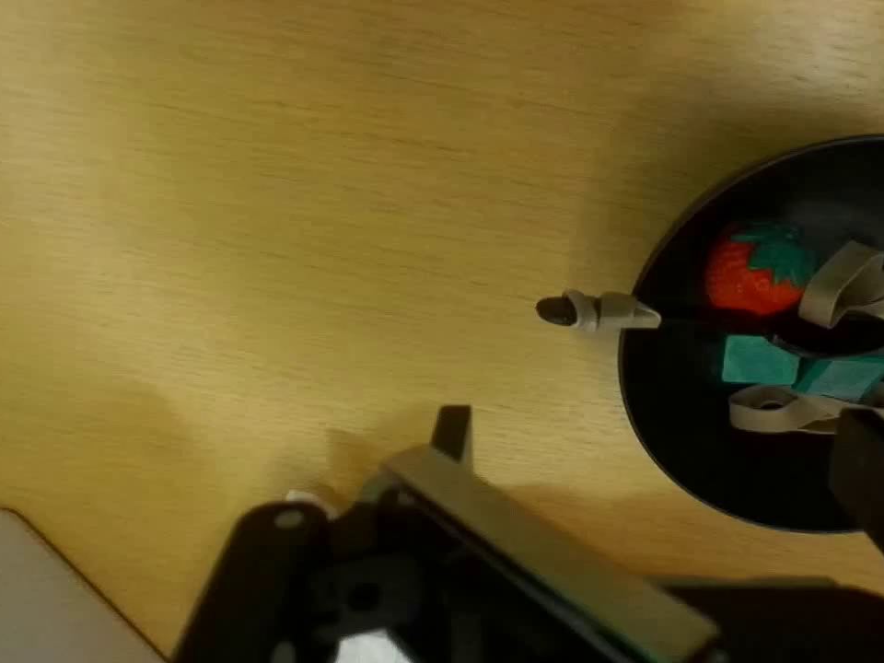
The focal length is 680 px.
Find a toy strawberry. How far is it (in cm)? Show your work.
Pixel: (760, 268)
Edge pixels: (708, 257), (810, 277)
Apparent size = sqrt((810 - 708)^2 + (277 - 257)^2) = 104 px
Physical size ≈ 4.2 cm
Depth = focal length * physical size / apparent size = 680 * 4.2 / 104 = 27.5 cm
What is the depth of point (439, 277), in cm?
33.6
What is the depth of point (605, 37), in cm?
27.9
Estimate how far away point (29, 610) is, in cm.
42.1
